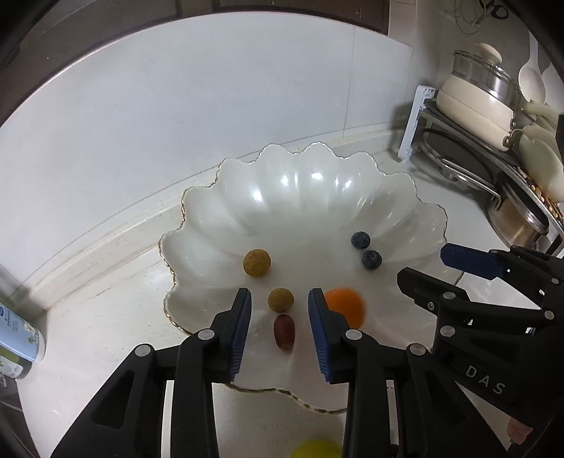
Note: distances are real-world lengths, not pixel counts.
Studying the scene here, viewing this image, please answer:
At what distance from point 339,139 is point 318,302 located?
1.022 ft

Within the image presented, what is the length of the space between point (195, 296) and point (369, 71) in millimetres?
394

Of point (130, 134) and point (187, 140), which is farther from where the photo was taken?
point (187, 140)

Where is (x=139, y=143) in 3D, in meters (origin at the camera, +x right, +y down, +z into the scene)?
(-0.145, -0.099, 0.173)

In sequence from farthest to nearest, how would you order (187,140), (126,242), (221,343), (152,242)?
(152,242), (126,242), (187,140), (221,343)

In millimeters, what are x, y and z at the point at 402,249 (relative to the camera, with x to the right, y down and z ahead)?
(139, 12, 218)

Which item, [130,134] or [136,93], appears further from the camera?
[130,134]

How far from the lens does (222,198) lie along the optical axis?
236 millimetres

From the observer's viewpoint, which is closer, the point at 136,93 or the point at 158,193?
the point at 136,93

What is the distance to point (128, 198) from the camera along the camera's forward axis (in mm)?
206

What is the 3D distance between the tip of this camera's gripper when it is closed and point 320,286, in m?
0.09

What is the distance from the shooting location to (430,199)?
1.012 feet

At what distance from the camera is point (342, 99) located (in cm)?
27.1

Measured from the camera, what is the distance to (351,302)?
150 millimetres

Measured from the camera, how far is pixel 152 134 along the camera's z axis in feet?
0.57

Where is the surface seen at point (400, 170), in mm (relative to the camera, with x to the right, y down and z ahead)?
(233, -133, 358)

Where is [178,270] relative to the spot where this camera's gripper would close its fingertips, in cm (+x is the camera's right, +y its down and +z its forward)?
(-8.5, -0.8, 3.8)

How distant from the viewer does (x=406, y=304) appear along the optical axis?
18.3 centimetres

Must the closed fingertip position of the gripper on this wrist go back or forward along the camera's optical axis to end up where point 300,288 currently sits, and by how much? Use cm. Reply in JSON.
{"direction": "forward", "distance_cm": 8.0}

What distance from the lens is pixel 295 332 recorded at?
0.18m

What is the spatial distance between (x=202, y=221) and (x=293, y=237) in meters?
0.10

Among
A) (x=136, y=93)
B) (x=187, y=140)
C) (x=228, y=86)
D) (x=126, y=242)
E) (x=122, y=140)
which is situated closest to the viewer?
(x=136, y=93)

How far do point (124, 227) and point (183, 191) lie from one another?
0.293 feet

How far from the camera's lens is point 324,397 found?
0.347ft

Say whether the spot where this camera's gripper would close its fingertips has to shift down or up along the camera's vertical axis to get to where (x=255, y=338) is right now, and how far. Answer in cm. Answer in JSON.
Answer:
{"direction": "down", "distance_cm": 4.9}

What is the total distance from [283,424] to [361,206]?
25.8cm

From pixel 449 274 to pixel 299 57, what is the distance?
0.951 ft
